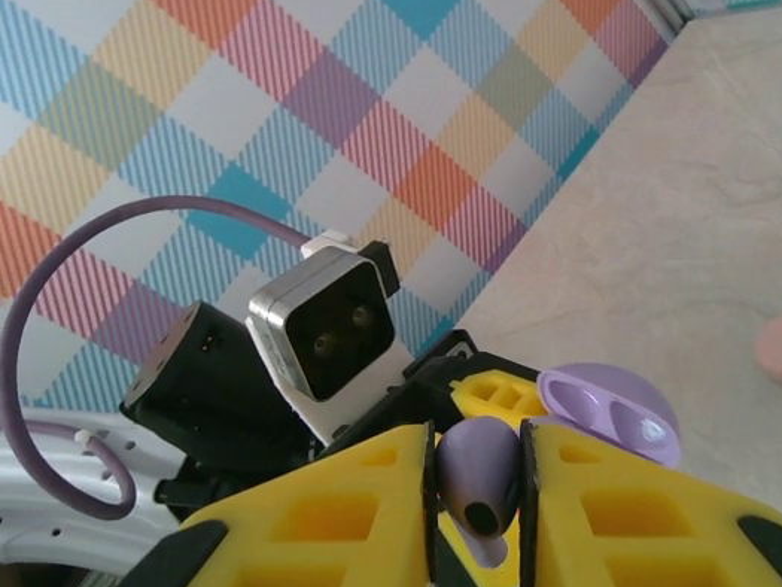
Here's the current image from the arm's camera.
The side of the image the case at (611, 416) must move toward to reach the purple earbud is the left.
the depth move for the purple earbud to reach the case at (611, 416), relative to the camera, is farther
